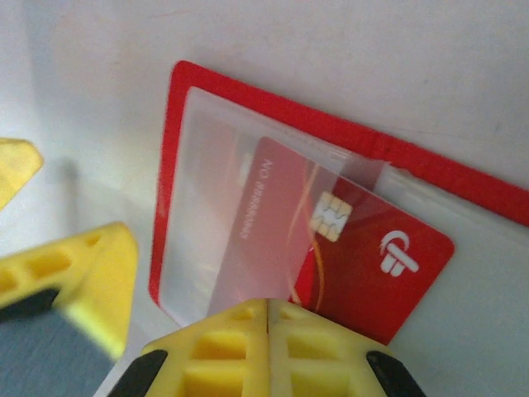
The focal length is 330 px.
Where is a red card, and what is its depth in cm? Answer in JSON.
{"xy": [375, 258], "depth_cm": 8.4}
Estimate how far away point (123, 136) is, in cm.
15.1
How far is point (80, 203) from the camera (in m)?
0.196
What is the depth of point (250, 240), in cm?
11.1
